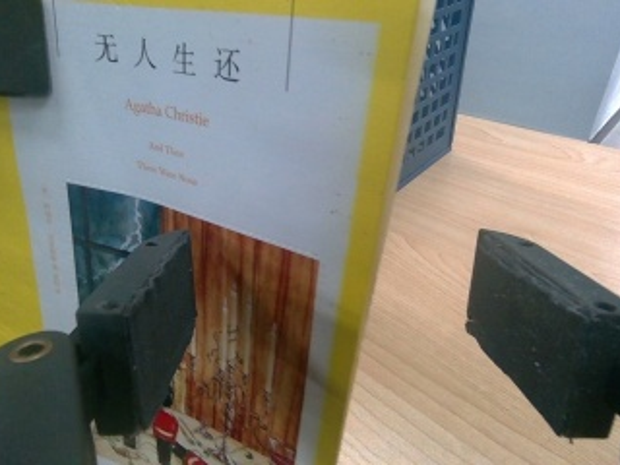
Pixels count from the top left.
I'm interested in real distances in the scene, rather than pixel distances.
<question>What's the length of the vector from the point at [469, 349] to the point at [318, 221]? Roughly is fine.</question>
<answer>8 in</answer>
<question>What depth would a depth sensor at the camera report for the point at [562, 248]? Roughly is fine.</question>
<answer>13 in</answer>
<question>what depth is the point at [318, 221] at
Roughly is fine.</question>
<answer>4 in</answer>
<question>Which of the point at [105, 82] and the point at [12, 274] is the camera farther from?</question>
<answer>the point at [12, 274]</answer>
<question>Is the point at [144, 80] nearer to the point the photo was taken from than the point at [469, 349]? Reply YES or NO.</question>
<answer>YES</answer>
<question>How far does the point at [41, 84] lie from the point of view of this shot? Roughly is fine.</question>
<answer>4 in</answer>
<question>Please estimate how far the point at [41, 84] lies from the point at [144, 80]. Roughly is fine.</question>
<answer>1 in</answer>
